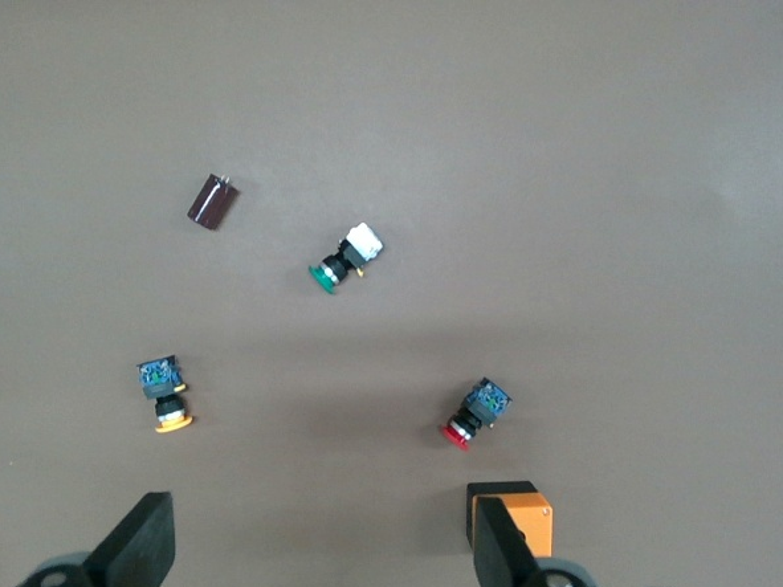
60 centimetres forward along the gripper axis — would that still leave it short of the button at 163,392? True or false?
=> False
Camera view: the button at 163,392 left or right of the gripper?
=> Left
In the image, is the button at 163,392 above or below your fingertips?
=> Above
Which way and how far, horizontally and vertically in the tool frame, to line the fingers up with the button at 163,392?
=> 19.7 centimetres left; 6.2 centimetres down
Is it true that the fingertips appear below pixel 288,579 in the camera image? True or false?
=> False
